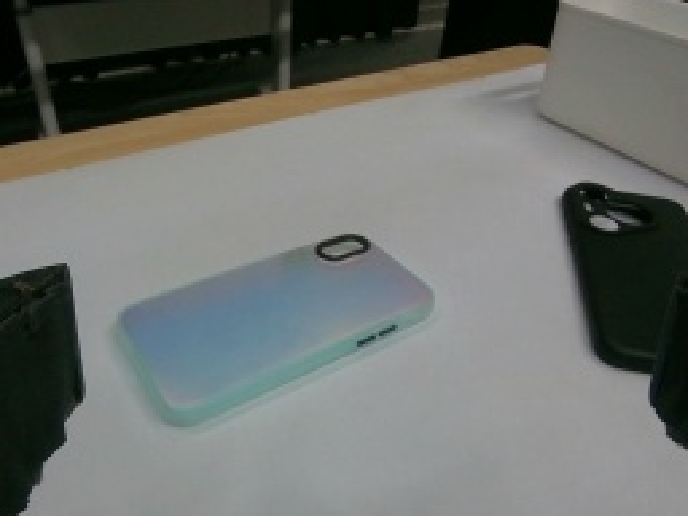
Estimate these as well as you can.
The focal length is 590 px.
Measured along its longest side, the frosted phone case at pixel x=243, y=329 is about 0.144 meters.
